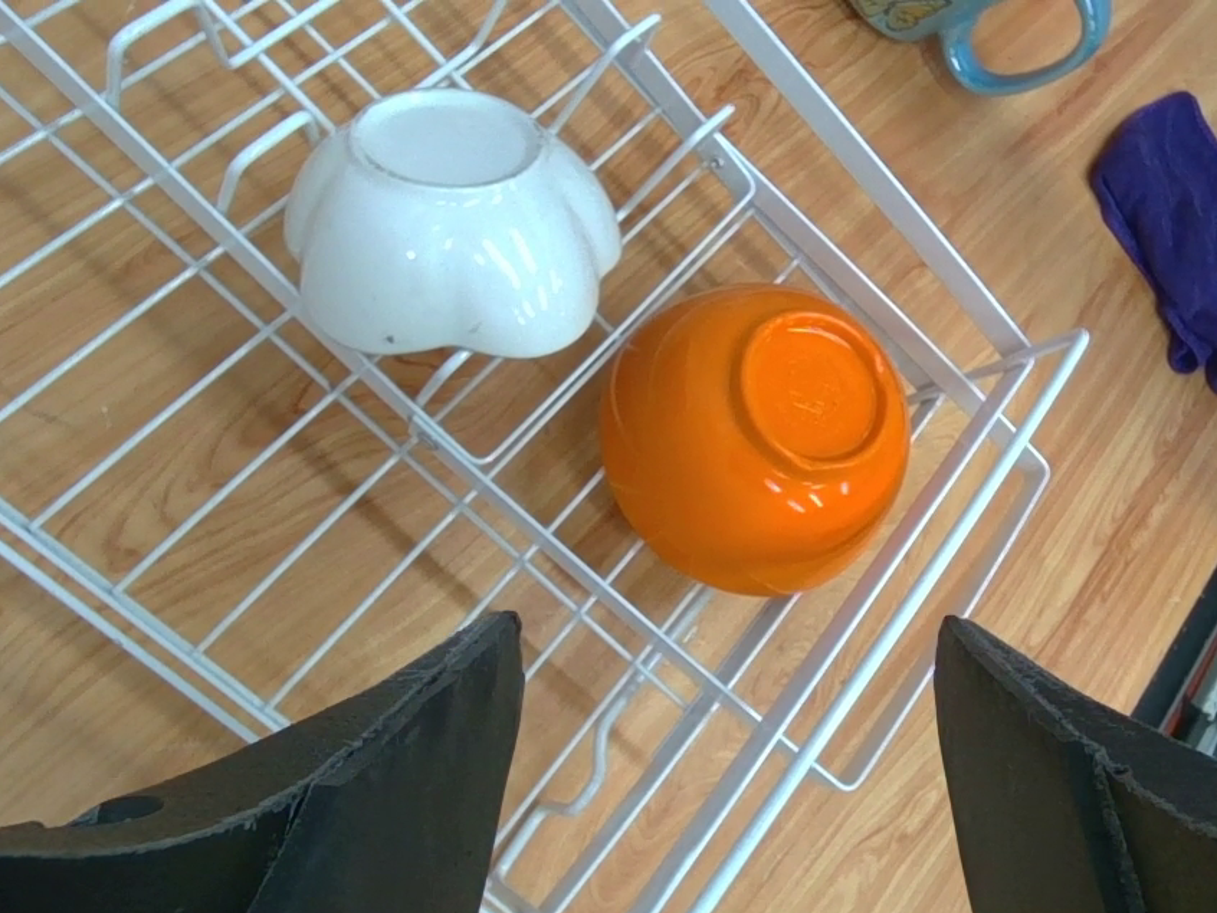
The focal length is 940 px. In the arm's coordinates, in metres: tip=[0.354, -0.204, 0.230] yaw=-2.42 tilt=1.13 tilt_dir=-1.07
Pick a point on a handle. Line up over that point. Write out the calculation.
Handle: at (978, 76)
Spot straight below the gripper: (476, 685)
Error right in the image ≈ 0.227 m
Error up in the image ≈ 0.312 m
Image right, in the arm's axes = (cos(yaw), sin(yaw)) = (cos(-2.42), sin(-2.42)) = (-0.751, -0.661)
Image up, in the arm's axes = (-sin(yaw), cos(yaw)) = (0.661, -0.751)
Move = error right · image right + error up · image up = 0.227 · (-0.751, -0.661) + 0.312 · (0.661, -0.751) = (0.036, -0.384) m
Goal = tip + move = (0.354, -0.204) + (0.036, -0.384) = (0.390, -0.588) m
Length of the move = √(0.036² + (-0.384)²) = 0.386 m
Lined up before the move (within 0.02 m)? 0.386 ≥ 0.02, so no
